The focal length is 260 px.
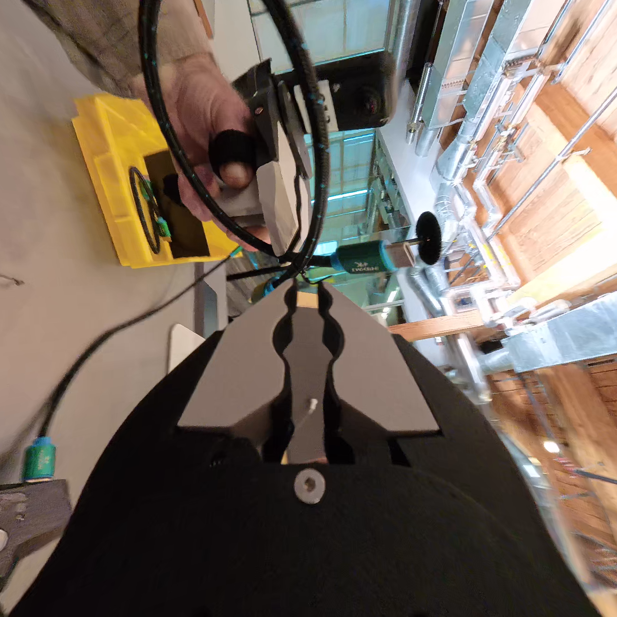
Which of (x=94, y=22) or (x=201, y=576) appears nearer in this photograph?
(x=201, y=576)

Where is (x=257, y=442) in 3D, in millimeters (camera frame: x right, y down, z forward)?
(-14, 36, 70)

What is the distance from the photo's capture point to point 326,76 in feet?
0.642

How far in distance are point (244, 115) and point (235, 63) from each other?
5.514 metres

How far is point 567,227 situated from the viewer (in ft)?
8.144

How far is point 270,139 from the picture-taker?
15.5 cm

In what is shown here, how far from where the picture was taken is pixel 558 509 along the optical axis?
2386mm

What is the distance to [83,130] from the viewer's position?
32.0cm

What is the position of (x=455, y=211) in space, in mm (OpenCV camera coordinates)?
(1795, -1183, 3161)

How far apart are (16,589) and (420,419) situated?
33.9 cm

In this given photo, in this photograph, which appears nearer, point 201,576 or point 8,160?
point 201,576

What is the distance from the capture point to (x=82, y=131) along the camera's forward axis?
1.054 feet

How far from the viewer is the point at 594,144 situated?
2.001 metres

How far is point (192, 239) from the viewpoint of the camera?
19.11 inches

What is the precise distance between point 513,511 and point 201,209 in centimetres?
23.6

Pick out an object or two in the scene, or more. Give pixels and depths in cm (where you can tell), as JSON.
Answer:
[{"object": "yellow bin", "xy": [106, 160], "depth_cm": 32.0}, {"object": "coiled cable", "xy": [147, 213]}, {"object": "grey switch", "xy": [30, 521], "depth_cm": 17.8}]

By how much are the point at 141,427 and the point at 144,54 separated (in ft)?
0.535
